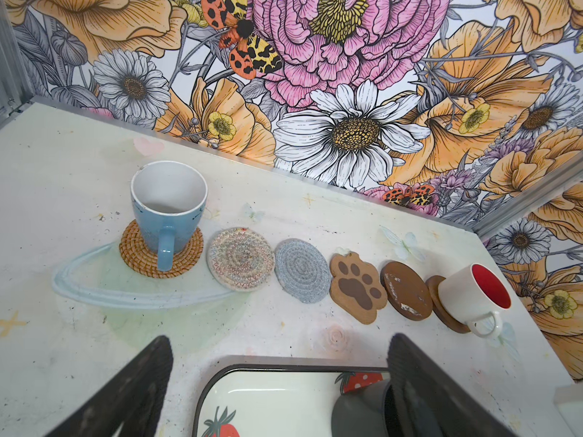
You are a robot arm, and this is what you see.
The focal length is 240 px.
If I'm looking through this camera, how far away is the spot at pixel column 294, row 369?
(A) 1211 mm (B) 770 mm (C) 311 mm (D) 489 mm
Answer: C
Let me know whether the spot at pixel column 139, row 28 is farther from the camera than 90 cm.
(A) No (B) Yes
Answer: A
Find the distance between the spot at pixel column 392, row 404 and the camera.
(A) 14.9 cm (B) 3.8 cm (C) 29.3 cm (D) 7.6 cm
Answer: C
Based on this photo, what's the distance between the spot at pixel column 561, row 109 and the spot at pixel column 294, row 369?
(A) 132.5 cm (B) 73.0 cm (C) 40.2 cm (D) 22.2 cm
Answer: B
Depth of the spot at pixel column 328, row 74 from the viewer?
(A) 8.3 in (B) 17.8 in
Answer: B
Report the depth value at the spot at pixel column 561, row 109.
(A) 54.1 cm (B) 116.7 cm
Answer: A
